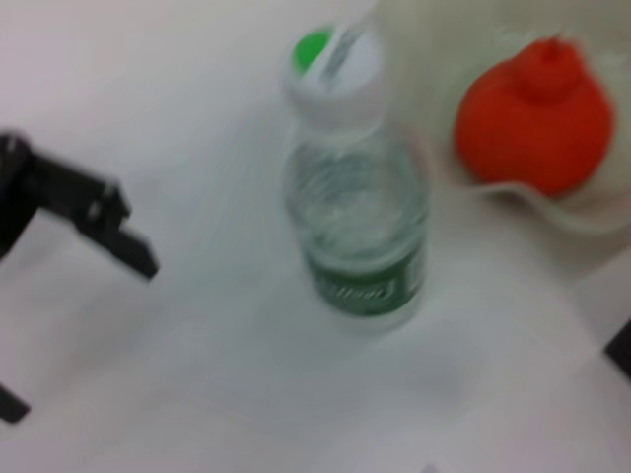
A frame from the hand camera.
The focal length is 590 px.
Input: Is the bottle at (356, 184)'s width bigger than 2.2 cm?
Output: Yes.
Input: Depth-wise, which is further back, the white cap at (333, 76) or the fruit plate at (437, 61)?
Output: The fruit plate.
Input: Depth of the bottle at (356, 184) from the viewer?
Output: 21.9 cm.
